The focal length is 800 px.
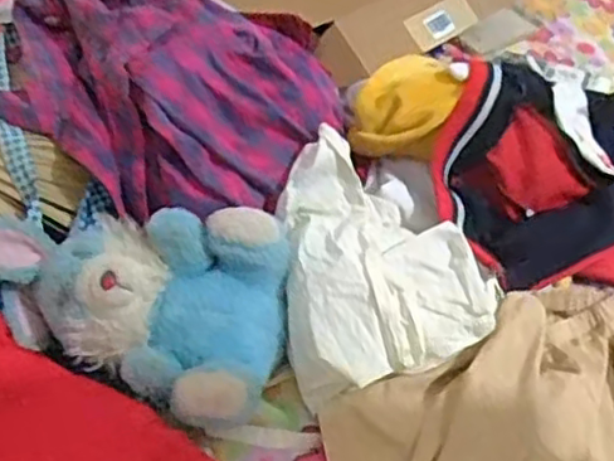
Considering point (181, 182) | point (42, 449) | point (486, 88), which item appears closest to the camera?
point (42, 449)

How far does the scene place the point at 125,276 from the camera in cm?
70.0

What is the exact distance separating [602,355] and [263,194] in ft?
1.202

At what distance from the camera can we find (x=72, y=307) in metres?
0.681

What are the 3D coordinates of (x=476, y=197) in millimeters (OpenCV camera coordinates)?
(174, -33, 854)

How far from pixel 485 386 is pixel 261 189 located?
276 mm

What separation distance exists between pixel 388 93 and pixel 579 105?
1.180ft

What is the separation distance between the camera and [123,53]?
0.781 meters

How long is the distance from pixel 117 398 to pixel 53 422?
63mm

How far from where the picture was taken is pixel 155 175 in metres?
0.740

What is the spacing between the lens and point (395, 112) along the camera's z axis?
84.4cm

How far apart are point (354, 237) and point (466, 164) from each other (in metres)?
0.159

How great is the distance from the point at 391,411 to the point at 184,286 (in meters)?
0.216

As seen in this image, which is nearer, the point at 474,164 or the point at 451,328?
the point at 451,328

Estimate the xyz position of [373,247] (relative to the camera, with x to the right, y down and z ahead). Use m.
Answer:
(0.060, 0.017, 0.748)

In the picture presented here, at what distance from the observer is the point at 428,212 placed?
0.830 metres

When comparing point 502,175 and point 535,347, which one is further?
point 502,175

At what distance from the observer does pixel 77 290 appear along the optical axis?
2.255 feet

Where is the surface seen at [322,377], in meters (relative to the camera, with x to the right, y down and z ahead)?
(0.014, 0.131, 0.707)

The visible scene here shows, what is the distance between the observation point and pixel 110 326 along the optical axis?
68.6cm

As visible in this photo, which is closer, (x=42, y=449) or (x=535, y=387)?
(x=42, y=449)

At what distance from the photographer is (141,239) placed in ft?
2.362

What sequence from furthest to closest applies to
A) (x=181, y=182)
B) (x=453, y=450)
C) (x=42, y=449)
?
(x=181, y=182) → (x=453, y=450) → (x=42, y=449)
